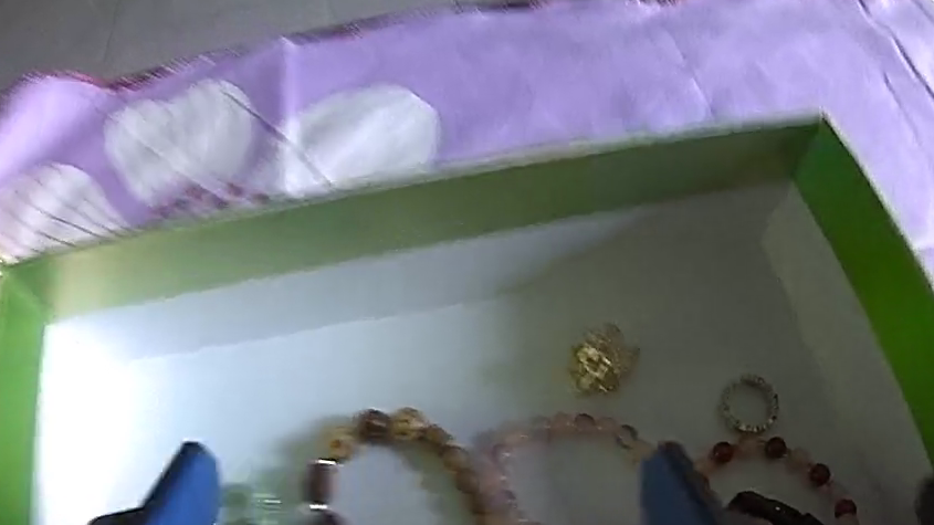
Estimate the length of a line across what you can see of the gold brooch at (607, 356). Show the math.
Physical size ≈ 2.5 cm
Edges: (575, 389), (626, 338)
Size in pixels = sqrt((626 - 575)^2 + (389 - 338)^2) = 72 px
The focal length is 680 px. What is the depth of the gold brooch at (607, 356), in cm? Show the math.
Depth = focal length * physical size / size in pixels = 680 * 2.5 / 72 = 23.6 cm
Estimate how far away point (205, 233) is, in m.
0.19
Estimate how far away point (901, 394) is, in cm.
17.5
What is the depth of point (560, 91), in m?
0.31
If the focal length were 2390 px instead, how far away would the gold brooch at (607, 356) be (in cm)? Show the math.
Depth = focal length * physical size / size in pixels = 2390 * 2.5 / 72 = 83.0 cm
